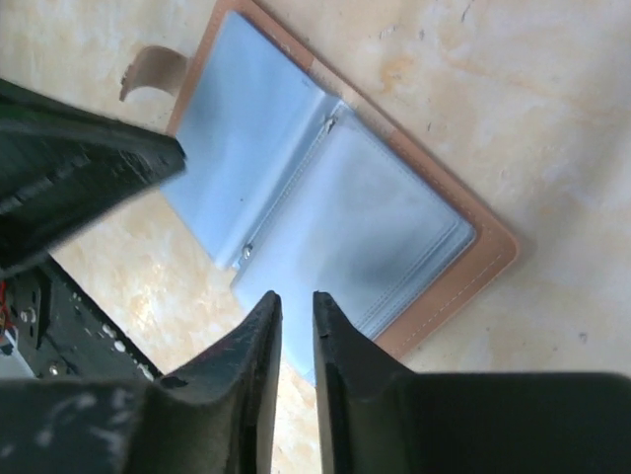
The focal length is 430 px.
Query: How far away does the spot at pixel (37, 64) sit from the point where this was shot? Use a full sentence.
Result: Along the camera's viewing axis, the spot at pixel (37, 64) is 301 millimeters out.
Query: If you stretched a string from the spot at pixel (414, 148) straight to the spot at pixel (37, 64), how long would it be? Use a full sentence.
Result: A straight line from the spot at pixel (414, 148) to the spot at pixel (37, 64) would be 294 millimeters long.
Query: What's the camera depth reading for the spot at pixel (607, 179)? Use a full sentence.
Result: From the viewpoint of this photo, the spot at pixel (607, 179) is 119 millimeters away.
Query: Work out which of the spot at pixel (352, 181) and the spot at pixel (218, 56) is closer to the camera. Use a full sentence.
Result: Of the two, the spot at pixel (352, 181) and the spot at pixel (218, 56), the one nearest the camera is the spot at pixel (352, 181).
